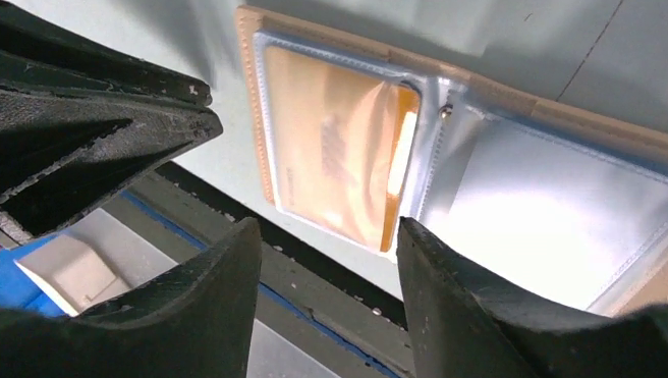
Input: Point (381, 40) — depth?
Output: around 131 mm
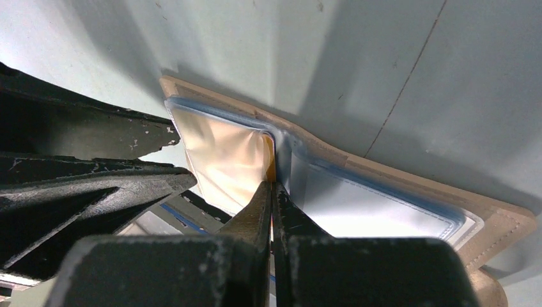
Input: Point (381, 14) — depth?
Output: around 68 mm
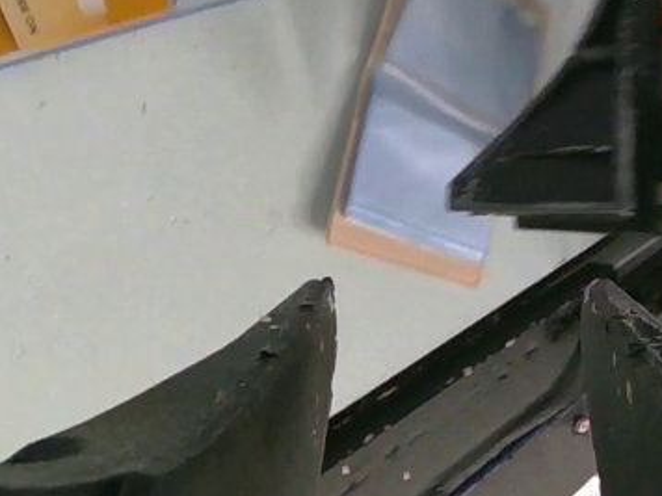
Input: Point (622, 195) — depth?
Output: around 281 mm
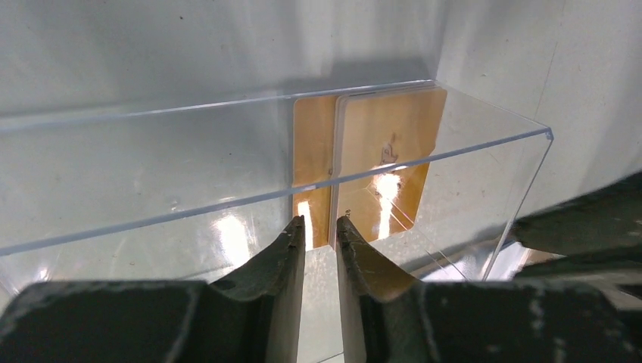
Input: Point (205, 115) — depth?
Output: around 122 mm
